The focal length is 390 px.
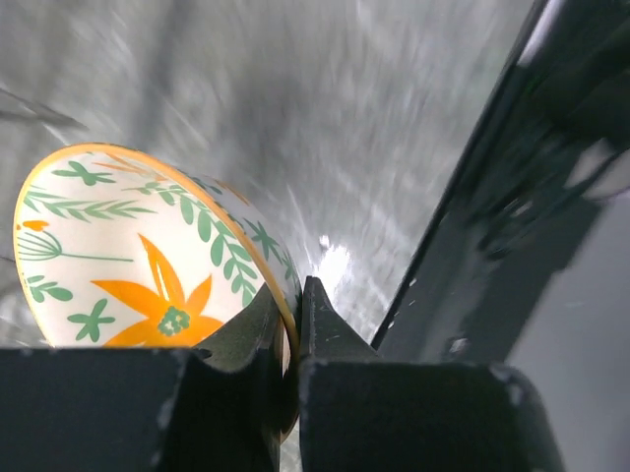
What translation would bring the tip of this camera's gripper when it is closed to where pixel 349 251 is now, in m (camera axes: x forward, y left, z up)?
(0.166, -0.036, 0.007)

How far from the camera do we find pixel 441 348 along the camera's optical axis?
33.8 centimetres

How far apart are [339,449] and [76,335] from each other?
16.7 cm

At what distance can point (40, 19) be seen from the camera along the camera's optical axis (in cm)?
26.4

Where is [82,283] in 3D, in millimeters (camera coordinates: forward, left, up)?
(161, 98, -19)

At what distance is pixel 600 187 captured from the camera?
1.025 feet

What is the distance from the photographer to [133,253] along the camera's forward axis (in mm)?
167

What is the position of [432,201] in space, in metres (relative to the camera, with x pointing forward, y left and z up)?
(0.311, -0.096, 0.030)

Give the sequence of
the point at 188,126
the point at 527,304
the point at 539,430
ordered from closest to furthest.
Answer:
the point at 539,430 < the point at 188,126 < the point at 527,304

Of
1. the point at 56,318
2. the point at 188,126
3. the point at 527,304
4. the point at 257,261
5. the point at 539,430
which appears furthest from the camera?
the point at 527,304

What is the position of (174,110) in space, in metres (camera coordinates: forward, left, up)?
(0.283, 0.102, 0.094)

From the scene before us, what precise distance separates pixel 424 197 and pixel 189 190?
237 mm

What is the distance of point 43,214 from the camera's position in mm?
146

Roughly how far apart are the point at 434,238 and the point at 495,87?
0.412ft

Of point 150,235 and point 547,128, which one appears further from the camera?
point 547,128

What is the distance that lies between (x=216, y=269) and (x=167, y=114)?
6.87 inches

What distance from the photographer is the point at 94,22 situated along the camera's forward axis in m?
0.27

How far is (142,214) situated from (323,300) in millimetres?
90

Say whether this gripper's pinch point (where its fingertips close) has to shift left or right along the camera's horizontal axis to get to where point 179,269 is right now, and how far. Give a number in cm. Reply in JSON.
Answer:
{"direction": "left", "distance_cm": 5.2}

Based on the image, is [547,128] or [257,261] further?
[547,128]

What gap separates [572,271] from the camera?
330 millimetres

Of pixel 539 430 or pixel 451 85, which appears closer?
pixel 539 430

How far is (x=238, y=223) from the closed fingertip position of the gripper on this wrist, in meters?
0.05

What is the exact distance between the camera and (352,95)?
0.29 metres

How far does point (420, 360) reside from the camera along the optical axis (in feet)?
1.11

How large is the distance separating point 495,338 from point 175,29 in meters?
0.36

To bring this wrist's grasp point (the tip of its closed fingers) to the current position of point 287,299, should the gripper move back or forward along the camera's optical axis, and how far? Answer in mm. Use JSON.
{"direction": "back", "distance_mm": 40}
